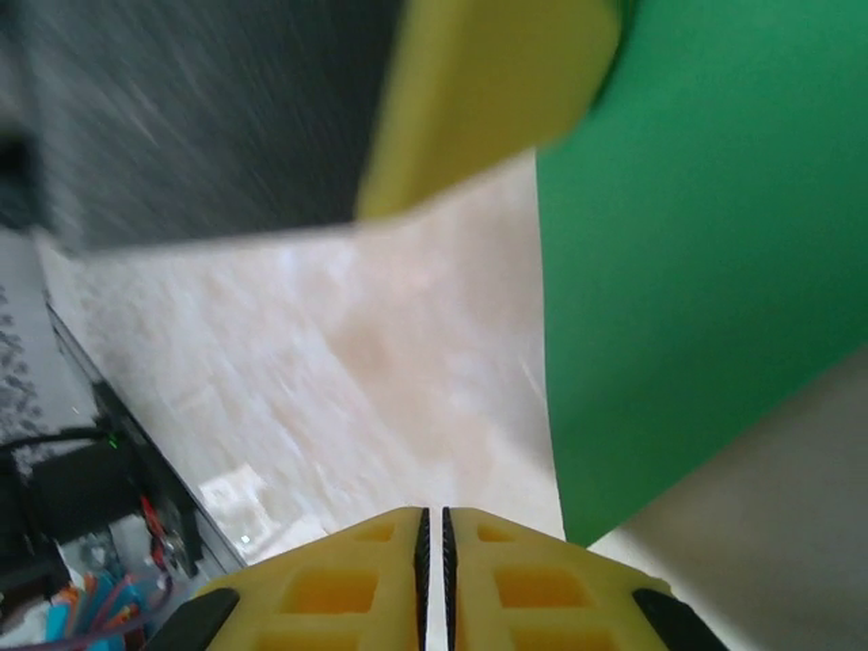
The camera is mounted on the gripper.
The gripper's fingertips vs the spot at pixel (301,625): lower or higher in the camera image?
Higher
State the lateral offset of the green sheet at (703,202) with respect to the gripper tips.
Right 35 mm
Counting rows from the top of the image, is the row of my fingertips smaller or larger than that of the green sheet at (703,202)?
Larger
